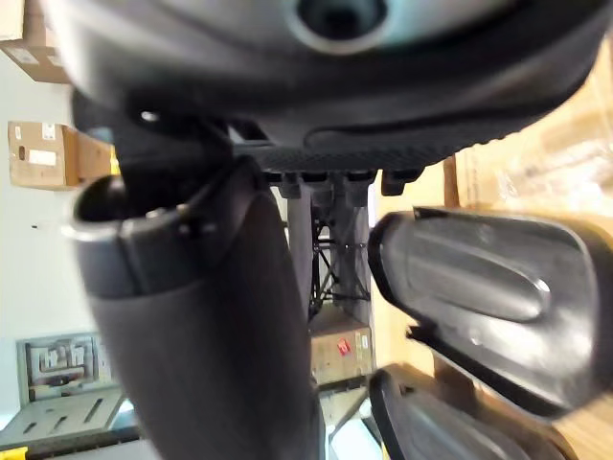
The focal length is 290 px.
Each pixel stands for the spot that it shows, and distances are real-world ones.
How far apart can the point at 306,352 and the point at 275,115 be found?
61 millimetres

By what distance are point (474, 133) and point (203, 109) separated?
0.06 metres

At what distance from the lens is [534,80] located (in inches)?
1.96

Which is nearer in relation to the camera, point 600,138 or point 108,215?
point 108,215

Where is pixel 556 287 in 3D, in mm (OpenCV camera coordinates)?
(155, 33, 183)

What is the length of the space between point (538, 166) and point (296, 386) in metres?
0.23

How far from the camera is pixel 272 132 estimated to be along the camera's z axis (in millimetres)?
61

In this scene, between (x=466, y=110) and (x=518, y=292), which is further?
(x=518, y=292)

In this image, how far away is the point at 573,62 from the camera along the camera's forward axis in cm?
4.9

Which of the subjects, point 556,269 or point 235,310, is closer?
point 235,310

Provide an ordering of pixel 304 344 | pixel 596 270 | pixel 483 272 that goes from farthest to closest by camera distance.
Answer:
pixel 483 272
pixel 596 270
pixel 304 344

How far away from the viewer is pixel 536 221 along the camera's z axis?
19.2 centimetres

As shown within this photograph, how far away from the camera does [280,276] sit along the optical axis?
0.220ft

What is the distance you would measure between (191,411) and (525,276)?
22.6cm

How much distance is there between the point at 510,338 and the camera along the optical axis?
0.22 meters

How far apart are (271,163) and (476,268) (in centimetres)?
21.9

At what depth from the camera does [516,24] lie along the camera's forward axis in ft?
0.14

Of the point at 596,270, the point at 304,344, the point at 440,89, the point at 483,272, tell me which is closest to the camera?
the point at 440,89

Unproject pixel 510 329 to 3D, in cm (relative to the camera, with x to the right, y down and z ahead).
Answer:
(14.9, 7.0, 21.7)

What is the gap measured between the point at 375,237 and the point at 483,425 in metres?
0.21

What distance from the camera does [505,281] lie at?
21.6 cm

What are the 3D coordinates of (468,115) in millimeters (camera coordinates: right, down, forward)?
(30, -23, 56)

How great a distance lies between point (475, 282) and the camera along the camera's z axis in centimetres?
24.0
